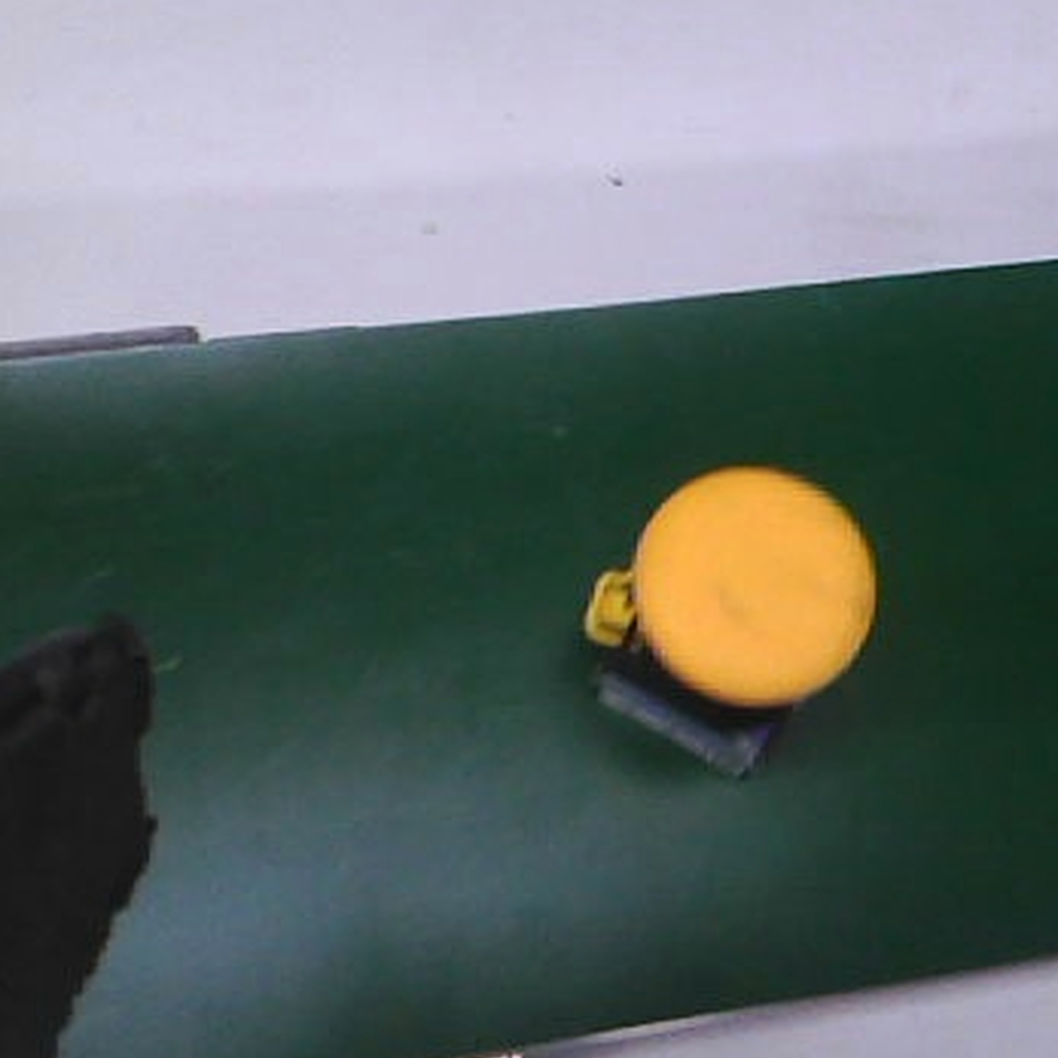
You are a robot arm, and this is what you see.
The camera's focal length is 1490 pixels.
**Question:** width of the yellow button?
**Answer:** 4.1 cm

